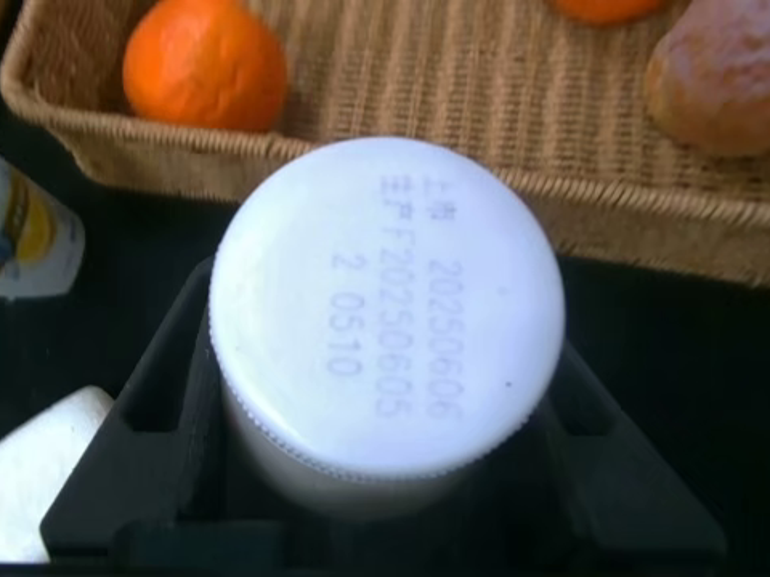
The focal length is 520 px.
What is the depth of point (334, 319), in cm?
7.5
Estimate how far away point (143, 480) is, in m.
0.081
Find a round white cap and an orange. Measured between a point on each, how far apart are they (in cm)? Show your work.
Round white cap: pixel (389, 318), depth ≈ 7.5 cm
Orange: pixel (204, 58), depth ≈ 21.9 cm
Offset in the image plane ≈ 11.7 cm
Depth offset = 21.9 − 7.5 = 14.4 cm
Distance = √(offset in the image plane² + depth offset²) = √(11.7² + 14.4²) = 18.6 cm
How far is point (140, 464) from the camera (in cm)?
8.4
